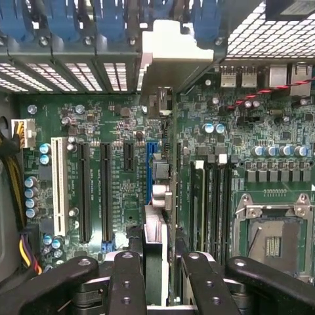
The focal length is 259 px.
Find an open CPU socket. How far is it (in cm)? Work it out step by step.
Position in the image: (272, 240)
Edge pixels: (233, 237), (312, 237)
Apparent size = 312 − 233 = 79 px
Real size ≈ 7.8 cm
Depth = focal length × real size ÷ apparent size = 259 × 7.8 ÷ 79 = 25.6 cm
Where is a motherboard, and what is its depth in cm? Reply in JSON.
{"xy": [109, 125], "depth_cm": 23.1}
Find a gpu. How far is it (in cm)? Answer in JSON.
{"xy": [155, 252], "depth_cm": 12.2}
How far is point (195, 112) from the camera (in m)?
0.23
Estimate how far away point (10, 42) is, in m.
0.12
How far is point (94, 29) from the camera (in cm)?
11.7
